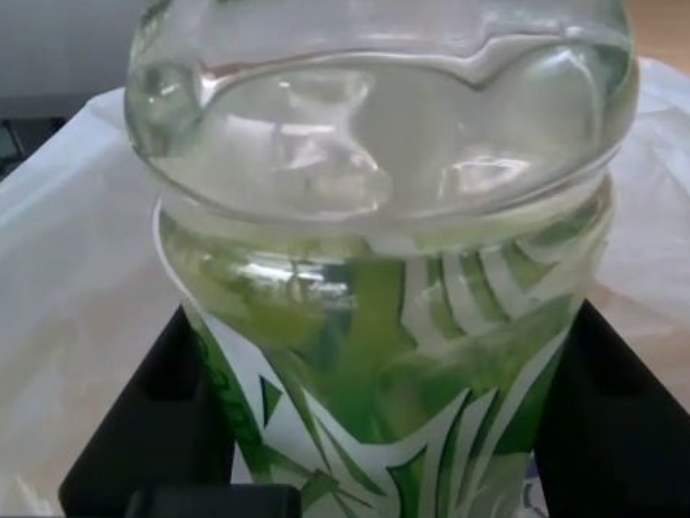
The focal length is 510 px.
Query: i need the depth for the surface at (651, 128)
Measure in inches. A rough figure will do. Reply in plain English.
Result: The z-distance from the camera to the surface at (651, 128) is 7 inches.
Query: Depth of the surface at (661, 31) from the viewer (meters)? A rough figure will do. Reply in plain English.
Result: Seen from the camera, the surface at (661, 31) lies at a depth of 0.33 meters.
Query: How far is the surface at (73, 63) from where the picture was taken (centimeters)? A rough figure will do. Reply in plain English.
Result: The range from the camera to the surface at (73, 63) is 37 centimeters.
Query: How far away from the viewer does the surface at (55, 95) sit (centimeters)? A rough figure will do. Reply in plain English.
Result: From where the picture was taken, the surface at (55, 95) is about 38 centimeters away.
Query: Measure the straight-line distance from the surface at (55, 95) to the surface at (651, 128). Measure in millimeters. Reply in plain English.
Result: A string stretched from the surface at (55, 95) to the surface at (651, 128) would measure 390 millimeters.
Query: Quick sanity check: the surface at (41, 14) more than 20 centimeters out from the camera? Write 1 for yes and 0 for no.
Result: 1
